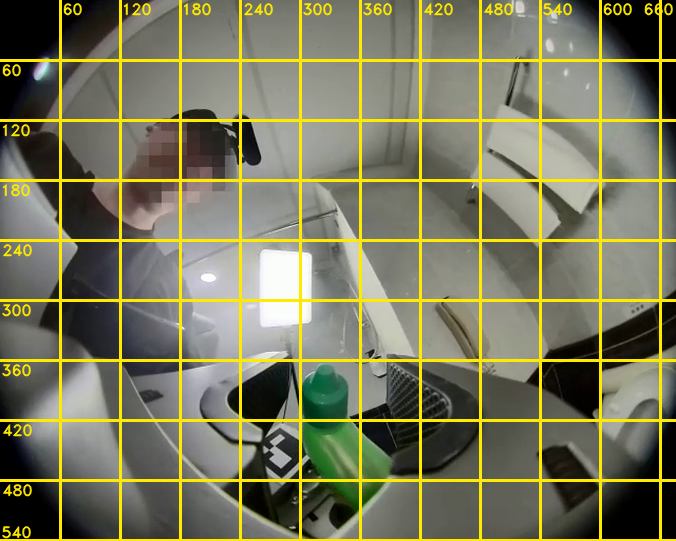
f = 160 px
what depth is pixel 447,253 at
~23.0 in.
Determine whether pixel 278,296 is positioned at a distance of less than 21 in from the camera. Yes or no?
No.
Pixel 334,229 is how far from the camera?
~41.7 in.
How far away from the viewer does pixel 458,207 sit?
~26.7 in.
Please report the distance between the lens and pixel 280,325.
~31.1 in.
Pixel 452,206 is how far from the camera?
~28.1 in.
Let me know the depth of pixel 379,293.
~22.8 in.
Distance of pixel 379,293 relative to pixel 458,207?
~24.6 in.
